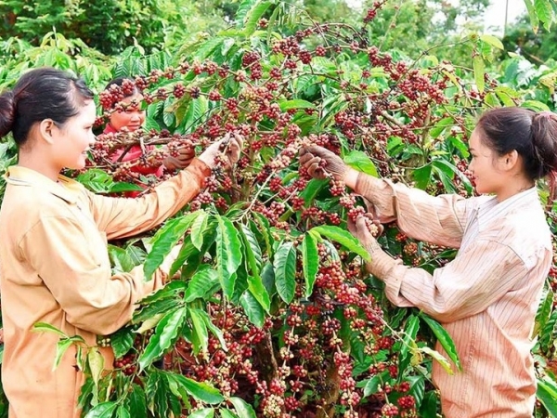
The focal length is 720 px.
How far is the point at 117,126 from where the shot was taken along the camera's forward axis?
267 centimetres

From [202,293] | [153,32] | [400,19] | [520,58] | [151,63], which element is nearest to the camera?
[202,293]

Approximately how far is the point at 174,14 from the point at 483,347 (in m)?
5.29

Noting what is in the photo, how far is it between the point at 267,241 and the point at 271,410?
1.43 feet

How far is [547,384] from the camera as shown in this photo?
7.24ft

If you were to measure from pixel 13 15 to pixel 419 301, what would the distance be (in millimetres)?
6098

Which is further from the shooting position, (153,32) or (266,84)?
(153,32)

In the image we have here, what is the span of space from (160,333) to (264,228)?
0.37 meters

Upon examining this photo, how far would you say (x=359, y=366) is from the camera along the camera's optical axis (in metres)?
2.32

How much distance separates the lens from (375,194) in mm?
2062

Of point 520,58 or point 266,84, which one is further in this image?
point 520,58

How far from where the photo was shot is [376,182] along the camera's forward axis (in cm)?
206

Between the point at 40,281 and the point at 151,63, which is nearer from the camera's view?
the point at 40,281

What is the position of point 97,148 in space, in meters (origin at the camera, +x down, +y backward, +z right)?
(-0.19, -2.24, -0.57)

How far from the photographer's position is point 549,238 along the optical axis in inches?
74.0

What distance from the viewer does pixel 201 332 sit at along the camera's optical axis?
5.21 ft

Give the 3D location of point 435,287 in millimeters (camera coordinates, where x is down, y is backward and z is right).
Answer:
(203, -1862, 408)

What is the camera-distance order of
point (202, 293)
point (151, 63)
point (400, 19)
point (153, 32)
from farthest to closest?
point (400, 19) → point (153, 32) → point (151, 63) → point (202, 293)

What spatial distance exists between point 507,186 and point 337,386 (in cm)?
82

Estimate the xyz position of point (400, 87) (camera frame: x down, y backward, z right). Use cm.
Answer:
(-38, -225, 38)

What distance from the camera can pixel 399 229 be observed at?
2144 millimetres

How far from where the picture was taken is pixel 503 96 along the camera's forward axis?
244 centimetres

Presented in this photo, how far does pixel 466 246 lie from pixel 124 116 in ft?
4.52
